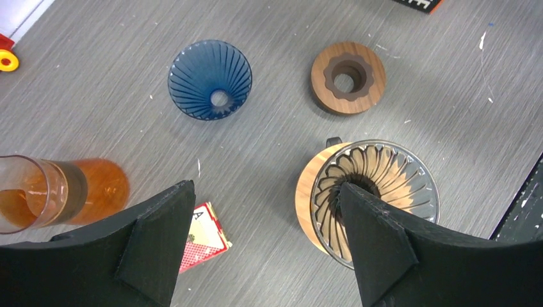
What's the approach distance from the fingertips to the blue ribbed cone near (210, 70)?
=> Approx. 22.4 centimetres
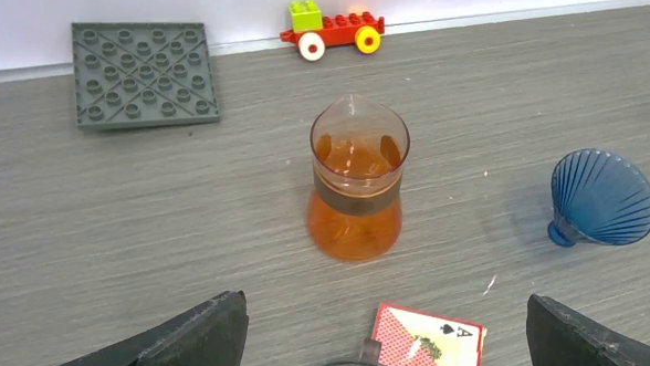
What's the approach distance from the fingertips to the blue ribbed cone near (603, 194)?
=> Approx. 23.9 centimetres
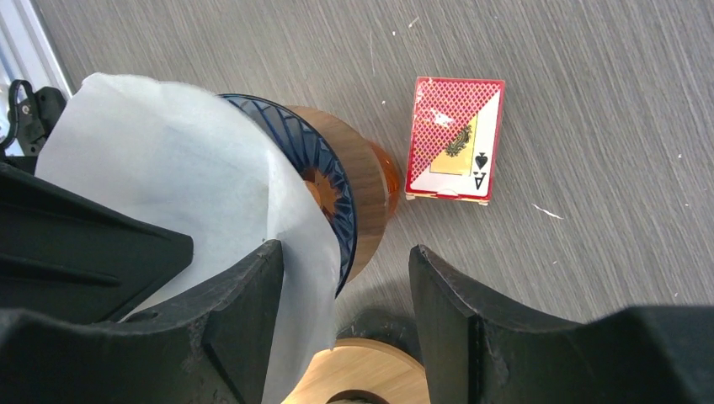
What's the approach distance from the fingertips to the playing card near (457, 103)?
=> Approx. 15.5 centimetres
